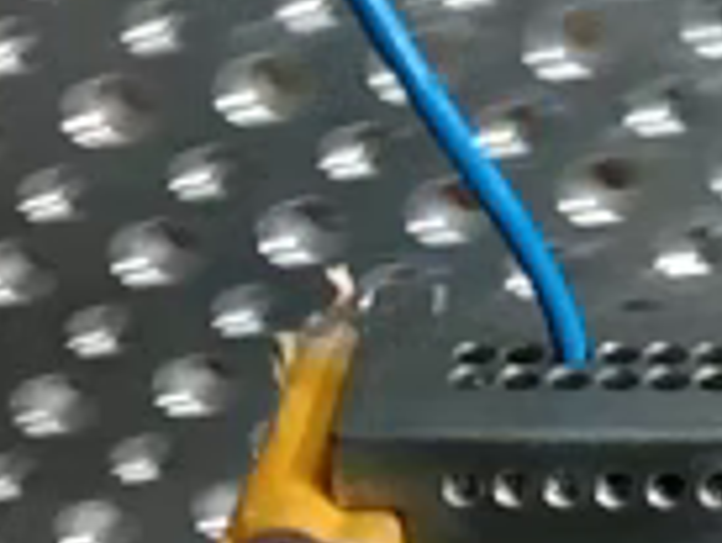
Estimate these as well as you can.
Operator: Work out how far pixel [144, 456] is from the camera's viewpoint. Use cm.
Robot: 23.0 cm
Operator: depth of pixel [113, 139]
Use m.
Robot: 0.209 m
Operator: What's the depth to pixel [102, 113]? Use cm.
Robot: 20.8 cm
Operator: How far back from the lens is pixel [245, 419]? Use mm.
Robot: 224 mm
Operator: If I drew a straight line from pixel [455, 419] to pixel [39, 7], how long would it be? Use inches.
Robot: 4.2 in
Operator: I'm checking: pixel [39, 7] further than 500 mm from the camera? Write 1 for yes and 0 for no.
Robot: 0
